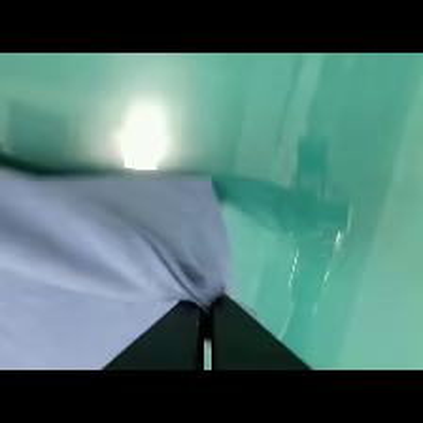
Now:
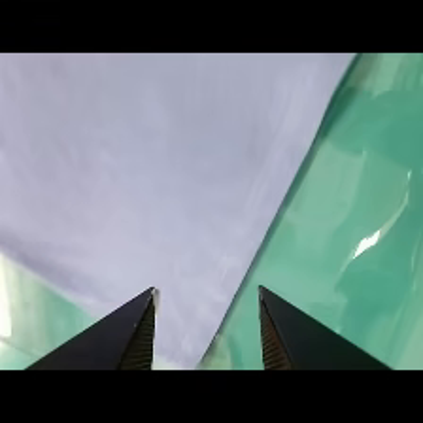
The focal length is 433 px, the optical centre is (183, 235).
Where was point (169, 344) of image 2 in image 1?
out of view
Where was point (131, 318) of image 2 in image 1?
on the gripper
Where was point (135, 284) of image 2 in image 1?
out of view
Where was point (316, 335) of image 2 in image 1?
on the gripper
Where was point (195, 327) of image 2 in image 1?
out of view
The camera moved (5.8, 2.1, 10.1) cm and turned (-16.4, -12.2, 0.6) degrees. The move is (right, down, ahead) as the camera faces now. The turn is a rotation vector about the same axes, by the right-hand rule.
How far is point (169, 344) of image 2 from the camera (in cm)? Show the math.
In image 1: out of view, so can't triangulate
Depth ≈ 37.0 cm
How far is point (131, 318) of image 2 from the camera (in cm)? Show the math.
In image 1: it moves with the camera, so can't triangulate
Depth ≈ 13.5 cm
